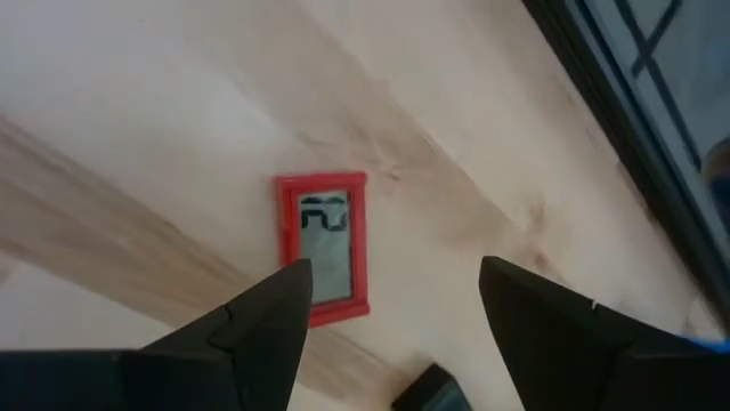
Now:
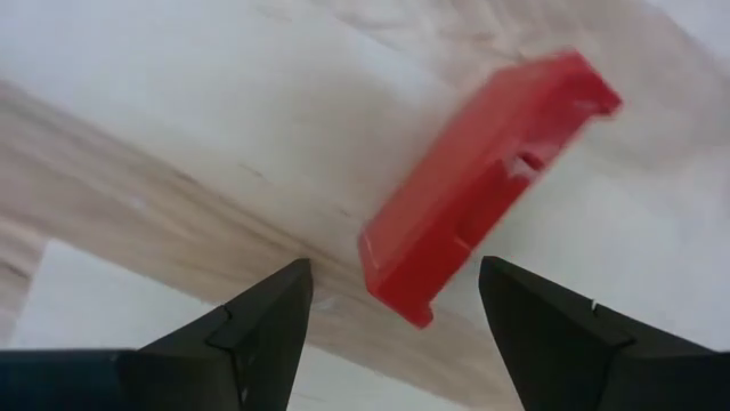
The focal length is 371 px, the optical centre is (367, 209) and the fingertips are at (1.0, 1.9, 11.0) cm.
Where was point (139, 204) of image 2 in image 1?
[124, 242]
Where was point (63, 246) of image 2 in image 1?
[33, 268]
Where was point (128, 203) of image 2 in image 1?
[114, 240]
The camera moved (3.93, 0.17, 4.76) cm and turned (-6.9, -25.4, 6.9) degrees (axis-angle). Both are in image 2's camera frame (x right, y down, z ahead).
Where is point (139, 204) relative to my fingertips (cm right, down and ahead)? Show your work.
In image 1: (124, 242)
Lens distortion: small
With the camera's turn undone = (124, 242) rotated by (6.9, 25.4, -6.9) degrees = (319, 210)
Shift in x = 319 - 139 = 180 px
Pixels from centre = 319 - 367 = -48 px
Depth = (focal length * move right - pixels from centre * move ahead) / shift = (371 * 3.93 - (-48) * 4.76) / 180 = (1458.03 - (-228.48)) / 180 = 1686.51 / 180 = 9.4 cm
Right of the camera = (x - centre x) * depth / focal length = (139 - 367) * 9.4 / 371 = -5.8 cm
Down from the camera = (y - centre y) * depth / focal length = (204 - 209) * 9.4 / 371 = -0.1 cm
Offset = (right, down, depth) - fingertips = (-5.8, -0.1, 9.4) - (1.0, 1.9, 11.0) = (-6.8, -2.0, -1.6) cm
Between the fingers? no
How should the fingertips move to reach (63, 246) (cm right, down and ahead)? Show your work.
In image 1: (33, 268)
Lens distortion: small
With the camera's turn undone = (33, 268) rotated by (6.9, 25.4, -6.9) degrees = (263, 236)
Shift in x = 263 - 63 = 200 px
Pixels from centre = 263 - 367 = -104 px
Depth = (focal length * move right - pixels from centre * move ahead) / shift = (371 * 3.93 - (-104) * 4.76) / 200 = (1458.03 - (-495.04)) / 200 = 1953.07 / 200 = 9.8 cm
Right of the camera ~ -8.2 cm
Down from the camera ~ 1.0 cm
Offset = (right, down, depth) - fingertips = (-8.2, 1.0, 9.8) - (1.0, 1.9, 11.0) = (-9.2, -0.9, -1.2) cm
Between the fingers? no
